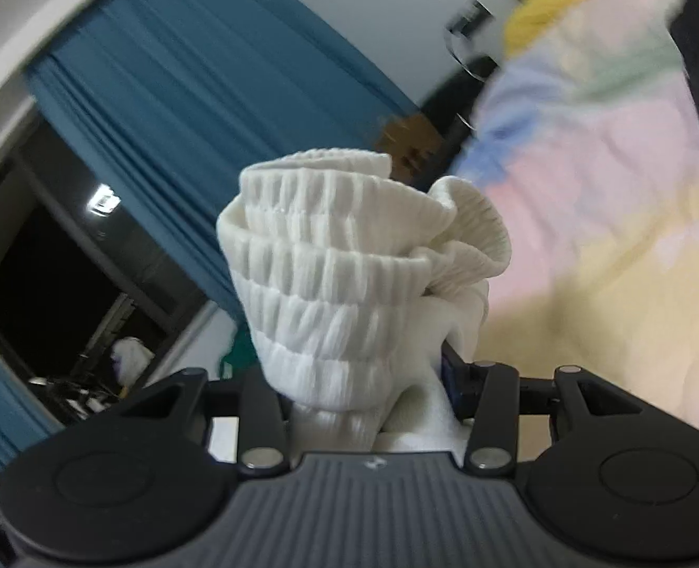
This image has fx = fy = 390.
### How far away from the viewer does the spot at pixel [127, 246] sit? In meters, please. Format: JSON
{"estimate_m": 1.677}

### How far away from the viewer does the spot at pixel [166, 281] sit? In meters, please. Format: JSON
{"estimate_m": 1.731}

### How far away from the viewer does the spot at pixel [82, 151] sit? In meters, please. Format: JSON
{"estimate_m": 1.369}

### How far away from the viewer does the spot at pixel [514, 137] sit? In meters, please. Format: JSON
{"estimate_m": 0.503}

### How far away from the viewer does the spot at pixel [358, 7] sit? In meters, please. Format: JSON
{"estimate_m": 1.357}

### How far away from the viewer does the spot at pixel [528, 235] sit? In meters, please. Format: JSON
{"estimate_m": 0.348}

